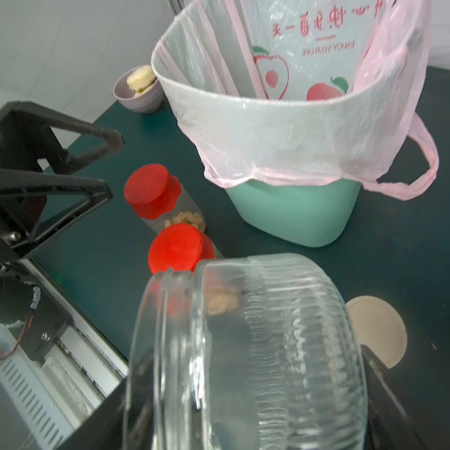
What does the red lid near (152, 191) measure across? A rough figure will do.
about 7 centimetres
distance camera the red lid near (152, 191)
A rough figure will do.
about 33 centimetres
